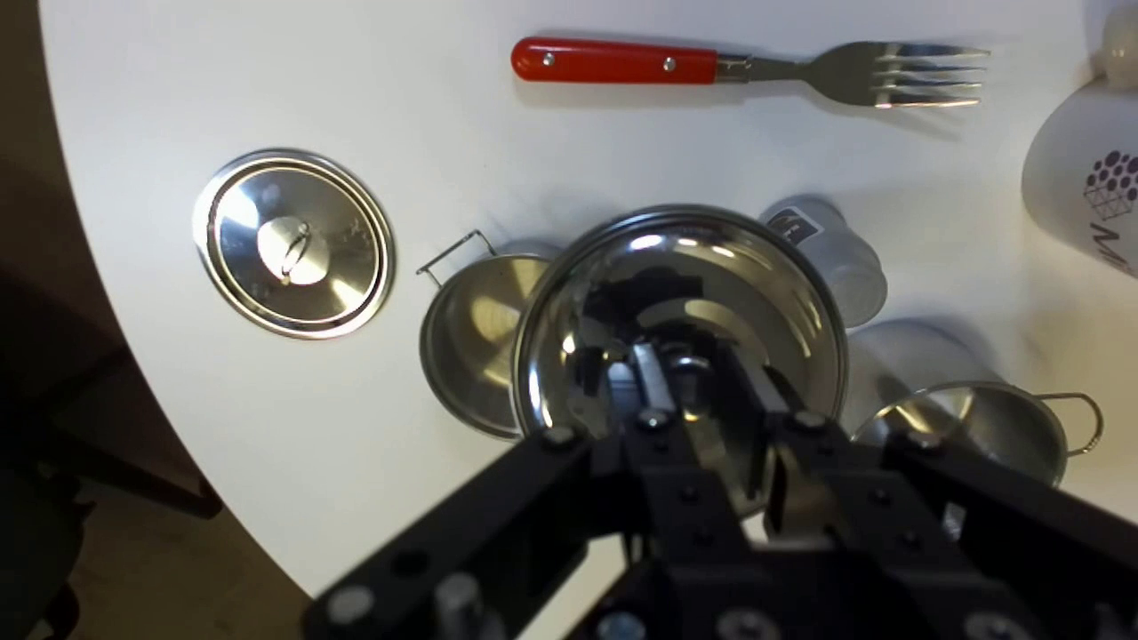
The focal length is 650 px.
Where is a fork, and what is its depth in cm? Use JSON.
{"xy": [867, 74], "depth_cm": 28.2}
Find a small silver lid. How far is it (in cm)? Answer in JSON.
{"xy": [290, 225], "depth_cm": 32.6}
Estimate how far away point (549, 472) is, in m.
0.11
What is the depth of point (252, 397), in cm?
37.8
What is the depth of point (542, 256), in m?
0.30
